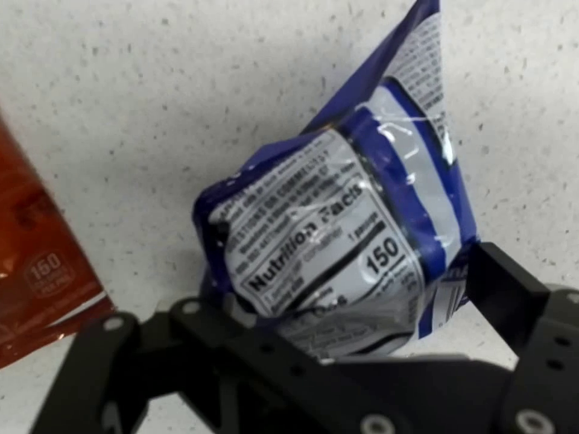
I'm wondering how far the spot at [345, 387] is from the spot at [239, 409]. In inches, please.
1.1 in

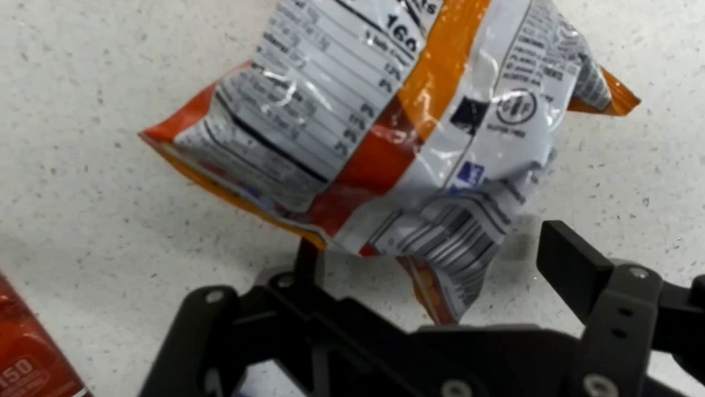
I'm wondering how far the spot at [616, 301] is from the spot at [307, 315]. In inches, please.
2.8 in

